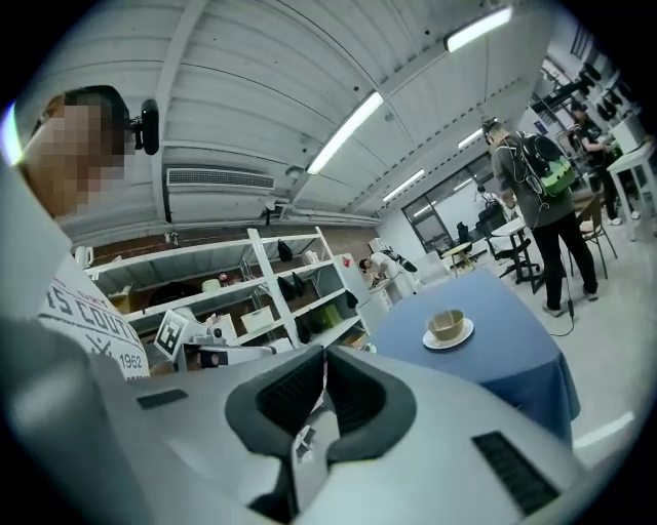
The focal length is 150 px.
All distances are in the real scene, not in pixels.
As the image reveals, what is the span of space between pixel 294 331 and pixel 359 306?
43.46 inches

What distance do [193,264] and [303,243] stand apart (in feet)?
4.531

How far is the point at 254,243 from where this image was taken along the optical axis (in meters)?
1.437

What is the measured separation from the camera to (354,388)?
79 millimetres

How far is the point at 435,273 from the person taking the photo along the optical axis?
230.4 cm

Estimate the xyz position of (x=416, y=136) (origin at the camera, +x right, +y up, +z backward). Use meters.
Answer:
(1.685, 2.501, -2.191)

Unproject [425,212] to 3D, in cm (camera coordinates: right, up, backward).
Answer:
(325.0, 182.8, -450.3)

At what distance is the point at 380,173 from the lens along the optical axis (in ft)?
10.078

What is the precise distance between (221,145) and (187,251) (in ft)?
3.569

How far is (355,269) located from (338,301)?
1.992ft

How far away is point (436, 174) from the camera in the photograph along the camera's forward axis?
12.778ft

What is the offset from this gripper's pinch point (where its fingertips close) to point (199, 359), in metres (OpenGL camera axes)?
(-0.170, -0.074, -0.051)

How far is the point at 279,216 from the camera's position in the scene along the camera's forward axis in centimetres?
239.7

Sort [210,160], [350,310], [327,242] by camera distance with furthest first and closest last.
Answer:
[327,242], [350,310], [210,160]

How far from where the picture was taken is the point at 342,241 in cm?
373.0

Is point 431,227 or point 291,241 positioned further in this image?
point 431,227

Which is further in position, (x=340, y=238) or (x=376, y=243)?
(x=376, y=243)

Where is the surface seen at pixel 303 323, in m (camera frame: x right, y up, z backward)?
(-0.232, -0.527, -1.393)

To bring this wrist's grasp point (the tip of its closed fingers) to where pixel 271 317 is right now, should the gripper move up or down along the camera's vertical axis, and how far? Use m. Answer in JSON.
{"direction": "down", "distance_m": 0.360}

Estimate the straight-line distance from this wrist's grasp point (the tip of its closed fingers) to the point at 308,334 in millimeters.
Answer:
1402

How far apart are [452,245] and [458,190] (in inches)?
68.70

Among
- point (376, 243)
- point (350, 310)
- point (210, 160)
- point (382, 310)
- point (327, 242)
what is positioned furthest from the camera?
point (376, 243)

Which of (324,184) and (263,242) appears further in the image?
(324,184)

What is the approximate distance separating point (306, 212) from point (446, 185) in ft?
14.955

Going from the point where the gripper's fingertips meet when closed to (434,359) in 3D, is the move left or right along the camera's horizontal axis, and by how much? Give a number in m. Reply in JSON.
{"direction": "right", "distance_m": 0.279}

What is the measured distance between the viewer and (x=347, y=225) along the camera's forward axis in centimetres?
399.6

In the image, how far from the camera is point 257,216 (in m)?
2.169
